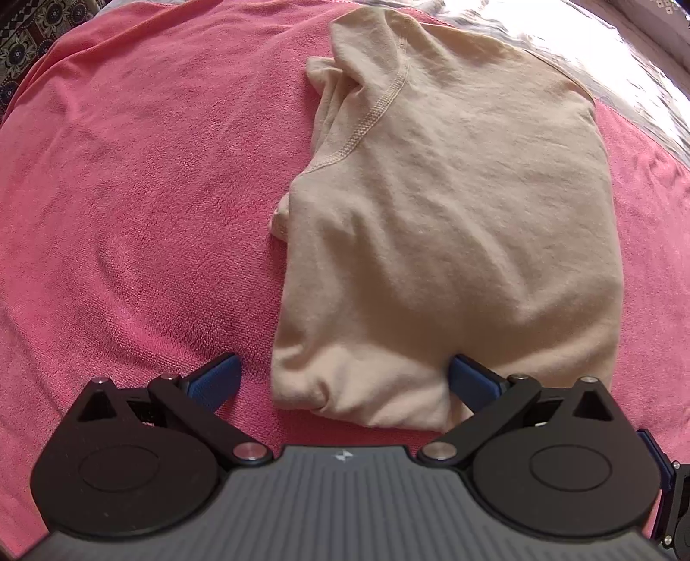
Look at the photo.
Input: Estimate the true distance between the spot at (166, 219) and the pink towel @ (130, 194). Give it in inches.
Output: 2 in
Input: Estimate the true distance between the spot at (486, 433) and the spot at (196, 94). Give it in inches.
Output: 13 in
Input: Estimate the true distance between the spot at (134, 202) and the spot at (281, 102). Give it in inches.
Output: 6 in
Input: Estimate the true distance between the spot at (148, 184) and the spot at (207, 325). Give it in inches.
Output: 5 in
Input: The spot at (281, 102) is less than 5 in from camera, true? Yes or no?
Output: No
